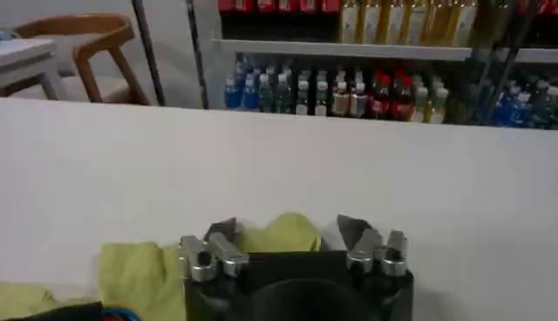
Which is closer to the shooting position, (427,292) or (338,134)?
(427,292)

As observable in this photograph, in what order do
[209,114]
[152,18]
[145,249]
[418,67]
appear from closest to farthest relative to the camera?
1. [145,249]
2. [209,114]
3. [418,67]
4. [152,18]

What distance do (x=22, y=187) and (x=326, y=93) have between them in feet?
3.22

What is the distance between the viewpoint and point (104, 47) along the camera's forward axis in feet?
3.75

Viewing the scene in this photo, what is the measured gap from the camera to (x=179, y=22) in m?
1.61

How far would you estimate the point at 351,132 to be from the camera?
0.34 meters

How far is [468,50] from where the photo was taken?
93.2 cm

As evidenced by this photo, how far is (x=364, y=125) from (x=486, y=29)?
0.81 meters

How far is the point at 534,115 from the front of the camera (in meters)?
1.01

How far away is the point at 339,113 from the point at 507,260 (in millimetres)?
958

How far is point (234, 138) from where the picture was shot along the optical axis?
338 millimetres

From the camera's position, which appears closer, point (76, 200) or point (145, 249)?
point (145, 249)

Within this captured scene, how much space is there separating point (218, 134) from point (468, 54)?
969 millimetres

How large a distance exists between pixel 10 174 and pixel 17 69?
660 mm

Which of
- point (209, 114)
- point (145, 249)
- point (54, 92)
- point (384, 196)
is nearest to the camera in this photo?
point (145, 249)

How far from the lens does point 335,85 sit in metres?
1.10

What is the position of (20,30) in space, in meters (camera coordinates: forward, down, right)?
(1.386, -0.656, -1.266)

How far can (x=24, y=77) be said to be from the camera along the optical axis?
0.76 meters

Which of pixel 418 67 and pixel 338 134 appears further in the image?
pixel 418 67

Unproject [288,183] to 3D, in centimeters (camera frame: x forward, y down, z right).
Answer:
(26.8, 1.6, 0.5)

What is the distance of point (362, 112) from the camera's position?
3.611 ft

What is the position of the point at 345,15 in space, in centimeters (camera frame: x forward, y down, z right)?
(95.1, -49.9, 21.0)

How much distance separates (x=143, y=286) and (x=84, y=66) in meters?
1.17
